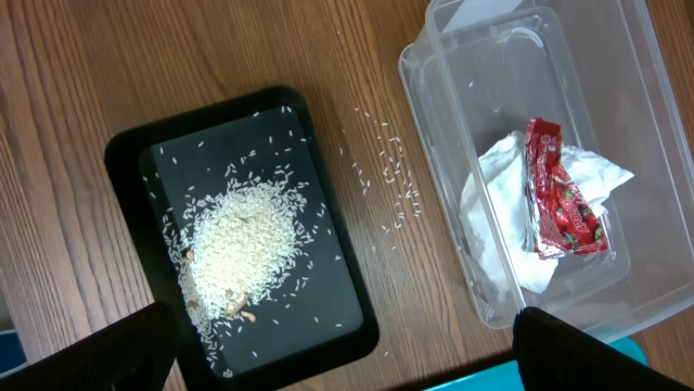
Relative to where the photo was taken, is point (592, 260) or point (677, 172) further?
point (592, 260)

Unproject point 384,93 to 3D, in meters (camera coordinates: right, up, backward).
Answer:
(0.038, 0.110, -0.374)

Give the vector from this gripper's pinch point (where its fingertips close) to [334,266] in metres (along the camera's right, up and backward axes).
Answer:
(-0.014, -0.039, -0.275)

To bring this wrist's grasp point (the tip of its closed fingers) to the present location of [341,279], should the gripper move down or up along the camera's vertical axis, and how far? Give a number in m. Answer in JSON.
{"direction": "down", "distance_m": 0.053}

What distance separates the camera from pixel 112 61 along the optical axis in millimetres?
345

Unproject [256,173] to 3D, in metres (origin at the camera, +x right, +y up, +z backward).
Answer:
(-0.094, 0.024, -0.358)

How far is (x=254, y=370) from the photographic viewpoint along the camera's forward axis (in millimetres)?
364

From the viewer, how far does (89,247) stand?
34.6cm

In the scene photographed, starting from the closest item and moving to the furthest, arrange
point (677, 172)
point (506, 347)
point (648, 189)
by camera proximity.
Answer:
point (677, 172), point (648, 189), point (506, 347)

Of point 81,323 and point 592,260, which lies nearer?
point 81,323

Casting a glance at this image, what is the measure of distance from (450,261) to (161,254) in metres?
0.30

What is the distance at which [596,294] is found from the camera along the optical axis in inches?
15.71

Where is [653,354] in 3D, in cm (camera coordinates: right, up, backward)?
(36.4, -18.8, -41.7)

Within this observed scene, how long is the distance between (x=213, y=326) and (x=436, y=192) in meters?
0.27

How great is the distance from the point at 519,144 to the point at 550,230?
0.284 feet

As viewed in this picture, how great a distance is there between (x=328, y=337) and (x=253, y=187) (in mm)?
175

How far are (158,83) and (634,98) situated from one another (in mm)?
458

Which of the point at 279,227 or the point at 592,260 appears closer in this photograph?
the point at 279,227

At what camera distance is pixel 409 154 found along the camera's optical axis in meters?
0.38

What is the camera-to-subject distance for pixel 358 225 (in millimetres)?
375

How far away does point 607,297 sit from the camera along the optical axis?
15.82 inches

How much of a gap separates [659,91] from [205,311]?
1.528 ft

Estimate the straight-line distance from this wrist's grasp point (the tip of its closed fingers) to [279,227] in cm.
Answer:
27.6

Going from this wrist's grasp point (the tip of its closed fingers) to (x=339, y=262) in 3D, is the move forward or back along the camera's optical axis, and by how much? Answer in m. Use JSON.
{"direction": "forward", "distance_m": 0.275}

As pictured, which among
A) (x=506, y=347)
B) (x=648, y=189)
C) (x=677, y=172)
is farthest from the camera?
(x=506, y=347)

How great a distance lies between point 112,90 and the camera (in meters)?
0.34

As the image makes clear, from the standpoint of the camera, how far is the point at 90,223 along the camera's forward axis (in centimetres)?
34.6
